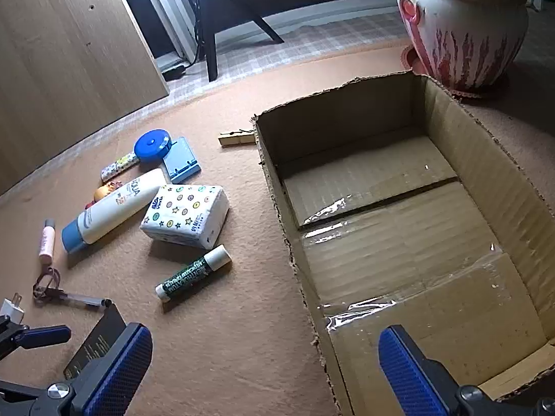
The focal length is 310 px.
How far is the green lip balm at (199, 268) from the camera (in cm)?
26.8
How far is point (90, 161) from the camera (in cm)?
43.9
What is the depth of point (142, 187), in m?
0.322
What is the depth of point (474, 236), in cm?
21.0
